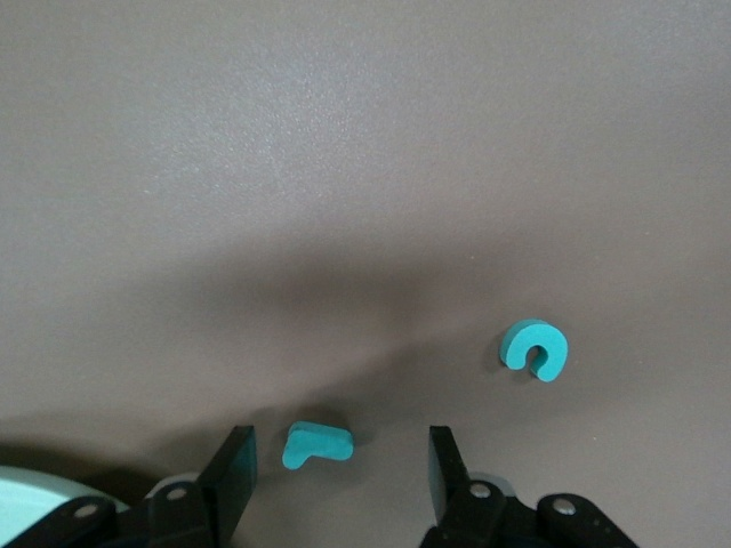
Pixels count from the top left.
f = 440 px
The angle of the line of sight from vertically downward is 10 deg.
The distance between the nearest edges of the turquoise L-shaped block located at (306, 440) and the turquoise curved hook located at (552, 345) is 65 mm.
